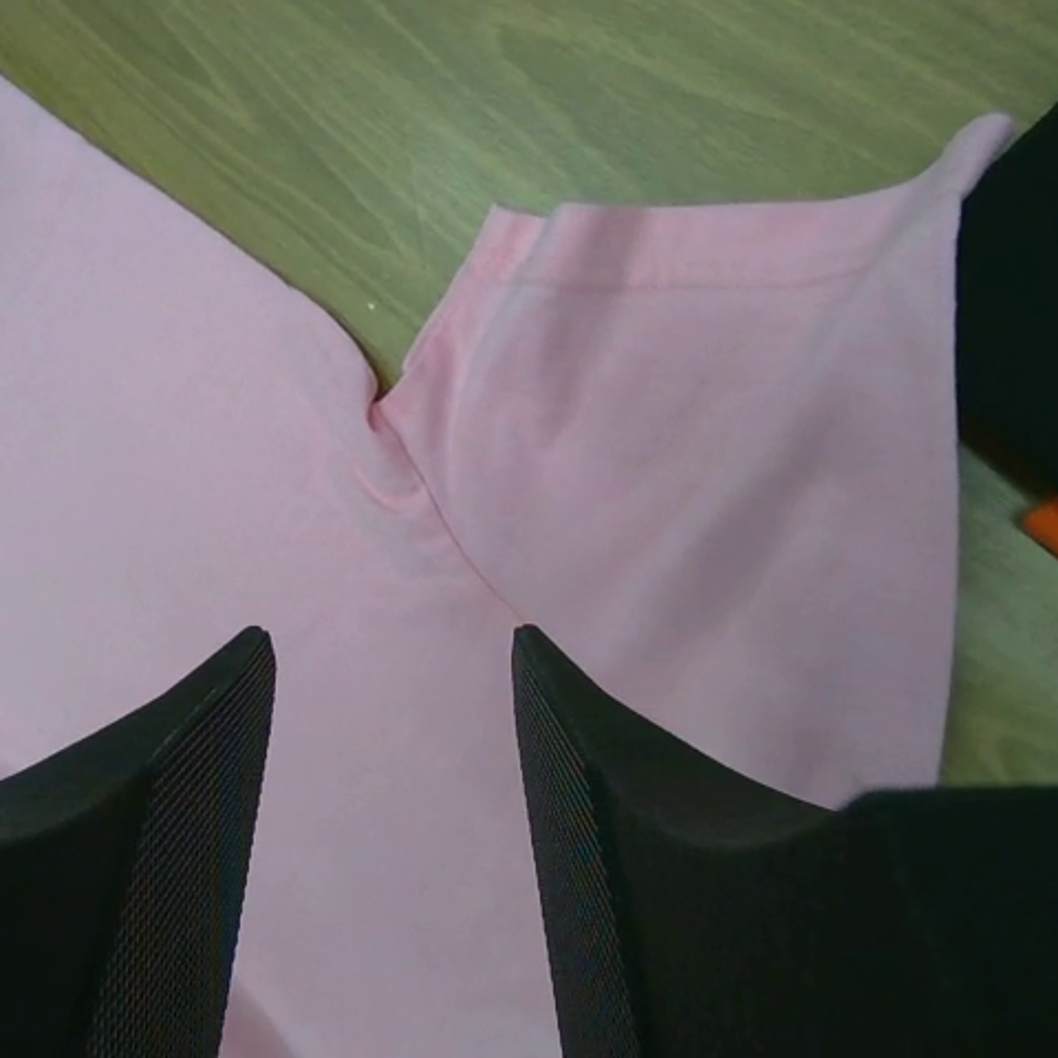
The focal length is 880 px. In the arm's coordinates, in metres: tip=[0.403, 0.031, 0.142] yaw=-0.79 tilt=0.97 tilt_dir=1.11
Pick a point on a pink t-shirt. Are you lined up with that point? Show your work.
Pink t-shirt: pixel (36, 441)
Where the gripper would land, going straight down: (580, 606)
Offset right in the picture ~ -0.231 m
Offset up in the picture ~ 0.065 m
Picture right, in the arm's axes = (cos(yaw), sin(yaw)) = (cos(-0.79), sin(-0.79)) = (0.704, -0.710)
Picture up, in the arm's axes = (-sin(yaw), cos(yaw)) = (0.710, 0.704)
Move = offset right * picture right + offset up * picture up = -0.231 * (0.704, -0.710) + 0.065 * (0.710, 0.704) = (-0.116, 0.210) m
New position = tip + move = (0.403, 0.031) + (-0.116, 0.210) = (0.287, 0.241) m
Distance to move = sqrt((-0.116)**2 + 0.210**2) = 0.240 m
Lined up (within 0.02 m)? 0.240 >= 0.02, so no
